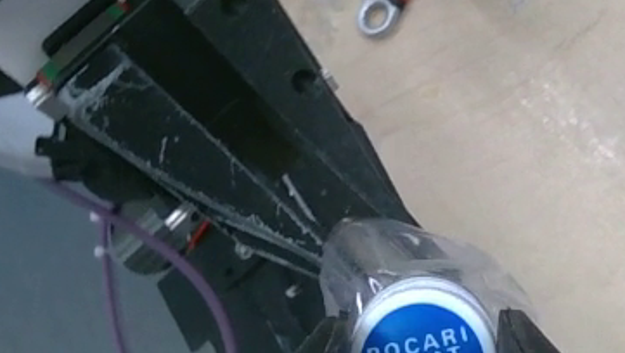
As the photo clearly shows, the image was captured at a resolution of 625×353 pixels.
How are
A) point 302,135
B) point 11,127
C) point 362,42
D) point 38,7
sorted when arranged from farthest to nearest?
1. point 362,42
2. point 11,127
3. point 302,135
4. point 38,7

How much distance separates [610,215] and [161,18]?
330mm

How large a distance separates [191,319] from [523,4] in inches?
13.31

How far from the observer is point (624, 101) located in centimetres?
45.5

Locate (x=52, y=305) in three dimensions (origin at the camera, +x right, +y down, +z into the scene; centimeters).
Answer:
(-21.1, 10.6, 67.1)

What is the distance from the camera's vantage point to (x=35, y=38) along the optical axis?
0.214 metres

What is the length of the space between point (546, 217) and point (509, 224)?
0.081ft

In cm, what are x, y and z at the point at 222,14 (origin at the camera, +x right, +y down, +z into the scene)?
(-2.4, -4.4, 21.0)

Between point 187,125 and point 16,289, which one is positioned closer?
point 187,125

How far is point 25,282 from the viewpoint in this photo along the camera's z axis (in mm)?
693

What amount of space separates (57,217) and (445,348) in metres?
0.606

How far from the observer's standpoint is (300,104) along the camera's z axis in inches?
8.91

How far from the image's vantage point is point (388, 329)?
0.451 ft

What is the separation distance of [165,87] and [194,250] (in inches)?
15.03

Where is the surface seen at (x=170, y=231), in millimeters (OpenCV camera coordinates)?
(-101, 39, 580)

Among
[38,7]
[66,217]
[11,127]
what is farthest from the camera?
[66,217]

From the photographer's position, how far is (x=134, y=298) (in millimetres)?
626

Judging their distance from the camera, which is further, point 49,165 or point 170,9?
point 49,165

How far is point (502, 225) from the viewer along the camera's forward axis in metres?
0.483

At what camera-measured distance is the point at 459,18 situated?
53.2 centimetres

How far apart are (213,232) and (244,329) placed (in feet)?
0.256

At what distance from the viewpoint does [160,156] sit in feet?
0.717

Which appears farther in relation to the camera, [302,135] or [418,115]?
[418,115]
